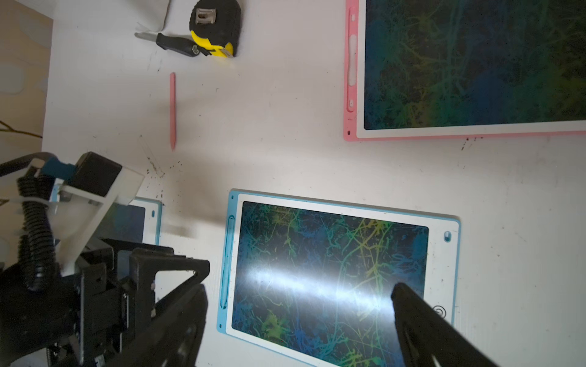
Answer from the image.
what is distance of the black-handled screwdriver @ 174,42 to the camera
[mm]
318 millimeters
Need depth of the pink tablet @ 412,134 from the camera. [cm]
23.4 centimeters
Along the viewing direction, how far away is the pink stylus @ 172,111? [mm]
333 millimeters
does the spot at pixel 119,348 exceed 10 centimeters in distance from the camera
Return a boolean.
True
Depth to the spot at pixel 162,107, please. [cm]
34.2 centimeters
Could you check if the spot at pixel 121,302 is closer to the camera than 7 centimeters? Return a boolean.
False
